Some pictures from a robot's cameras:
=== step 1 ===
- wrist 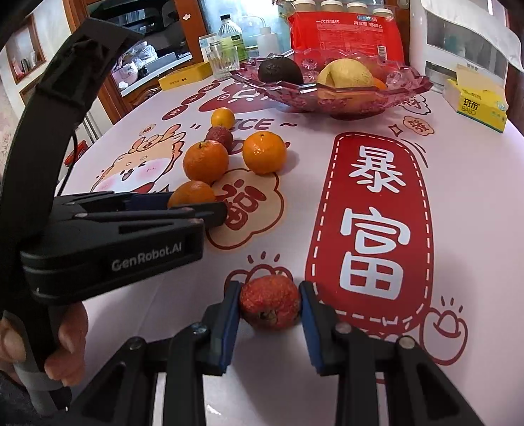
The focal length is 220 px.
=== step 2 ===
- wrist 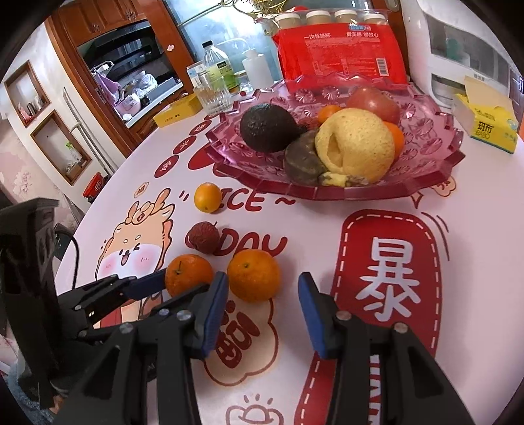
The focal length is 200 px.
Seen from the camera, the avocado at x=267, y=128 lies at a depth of 7in.
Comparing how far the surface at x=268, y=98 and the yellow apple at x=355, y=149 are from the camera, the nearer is the yellow apple at x=355, y=149.
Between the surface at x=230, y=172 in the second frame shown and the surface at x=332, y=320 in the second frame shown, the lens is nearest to the surface at x=332, y=320 in the second frame shown.
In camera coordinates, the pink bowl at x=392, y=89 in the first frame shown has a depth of 6in.
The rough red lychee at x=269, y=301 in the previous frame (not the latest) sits 4in from the camera.
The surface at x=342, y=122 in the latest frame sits 5in from the camera.
